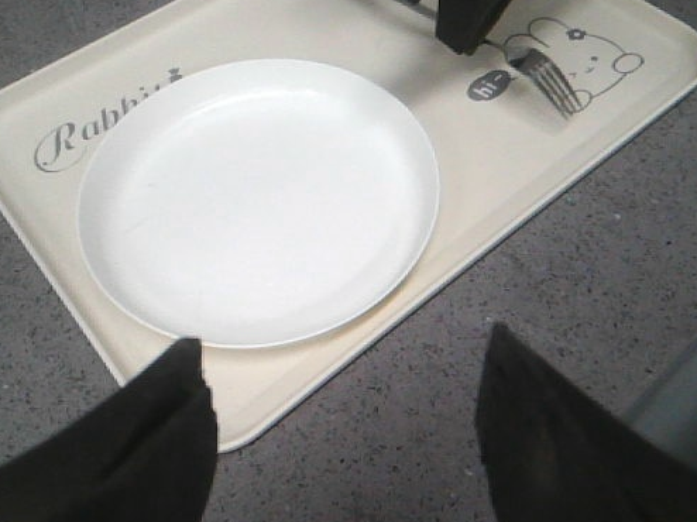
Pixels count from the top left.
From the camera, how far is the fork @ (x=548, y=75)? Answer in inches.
Roughly 15.1 in from the viewpoint.
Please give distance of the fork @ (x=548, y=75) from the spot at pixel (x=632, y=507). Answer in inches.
Roughly 13.6 in.
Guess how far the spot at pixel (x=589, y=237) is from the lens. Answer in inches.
Somewhere near 13.9 in.
